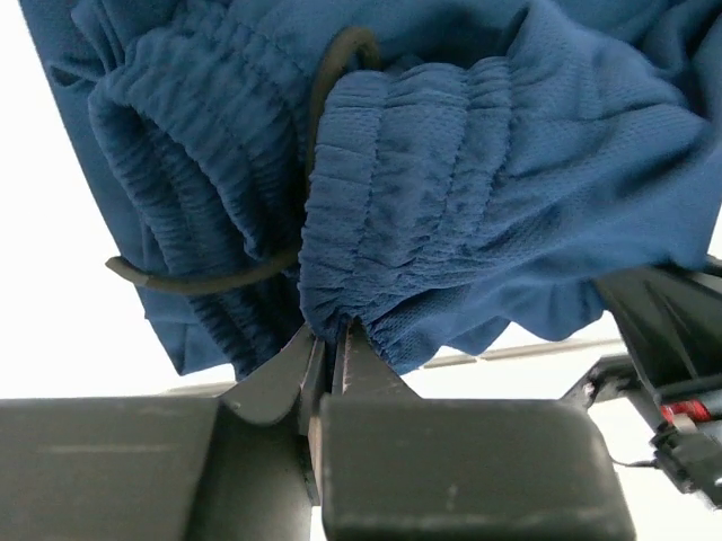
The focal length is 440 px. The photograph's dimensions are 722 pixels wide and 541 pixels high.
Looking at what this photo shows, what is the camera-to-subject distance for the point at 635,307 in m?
0.225

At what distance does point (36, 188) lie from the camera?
177 mm

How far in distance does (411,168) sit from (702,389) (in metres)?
0.189

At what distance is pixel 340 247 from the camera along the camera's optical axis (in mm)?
122

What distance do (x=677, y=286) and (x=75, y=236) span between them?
28.2 centimetres

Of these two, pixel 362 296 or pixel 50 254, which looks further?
pixel 50 254

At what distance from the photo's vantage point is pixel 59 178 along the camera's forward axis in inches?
6.97

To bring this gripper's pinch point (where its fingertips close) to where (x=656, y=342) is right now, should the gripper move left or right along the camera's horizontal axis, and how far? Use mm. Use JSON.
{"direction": "right", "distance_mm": 156}

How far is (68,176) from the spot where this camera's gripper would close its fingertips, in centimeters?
13.1

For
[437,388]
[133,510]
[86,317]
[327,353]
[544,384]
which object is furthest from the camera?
[544,384]

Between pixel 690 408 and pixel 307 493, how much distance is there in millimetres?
215

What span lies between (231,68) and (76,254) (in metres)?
0.135

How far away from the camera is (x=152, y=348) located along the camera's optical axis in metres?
0.265

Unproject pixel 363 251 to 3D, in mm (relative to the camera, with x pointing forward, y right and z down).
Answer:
(123, 1, -6)

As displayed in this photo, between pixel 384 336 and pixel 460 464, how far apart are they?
0.353 ft

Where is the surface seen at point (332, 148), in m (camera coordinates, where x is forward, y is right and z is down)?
(0.118, -0.007, -0.034)

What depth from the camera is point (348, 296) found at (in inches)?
4.96

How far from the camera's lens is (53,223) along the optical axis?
0.190 meters

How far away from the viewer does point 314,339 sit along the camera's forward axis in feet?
0.377

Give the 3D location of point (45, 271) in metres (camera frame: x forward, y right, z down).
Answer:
(0.205, -0.150, -0.001)

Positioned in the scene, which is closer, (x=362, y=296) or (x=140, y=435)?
(x=140, y=435)

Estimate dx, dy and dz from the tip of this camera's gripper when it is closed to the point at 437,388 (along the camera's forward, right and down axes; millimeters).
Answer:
(251, 76, 87)

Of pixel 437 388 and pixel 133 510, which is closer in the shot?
pixel 133 510

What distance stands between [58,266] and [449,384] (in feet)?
1.039

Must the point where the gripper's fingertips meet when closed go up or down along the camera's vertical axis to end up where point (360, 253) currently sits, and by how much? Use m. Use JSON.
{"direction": "up", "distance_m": 0.023}

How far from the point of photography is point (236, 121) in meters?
0.125

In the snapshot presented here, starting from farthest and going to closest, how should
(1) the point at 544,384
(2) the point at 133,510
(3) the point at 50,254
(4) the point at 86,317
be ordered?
(1) the point at 544,384
(4) the point at 86,317
(3) the point at 50,254
(2) the point at 133,510
